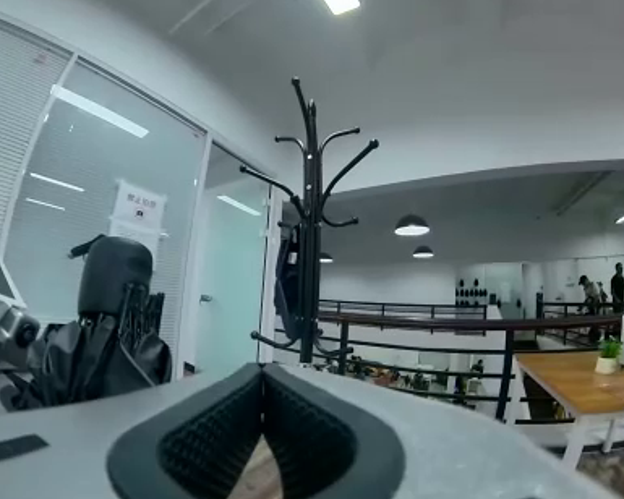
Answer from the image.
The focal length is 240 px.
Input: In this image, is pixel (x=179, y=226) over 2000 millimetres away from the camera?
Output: No
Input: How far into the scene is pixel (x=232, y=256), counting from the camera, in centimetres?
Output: About 256.7 centimetres
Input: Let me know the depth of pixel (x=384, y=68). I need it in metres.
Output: About 2.375 metres
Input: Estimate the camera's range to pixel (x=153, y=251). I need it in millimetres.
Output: About 1322 millimetres
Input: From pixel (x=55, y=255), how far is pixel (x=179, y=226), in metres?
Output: About 0.809 metres
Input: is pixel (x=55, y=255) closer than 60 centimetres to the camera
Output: No
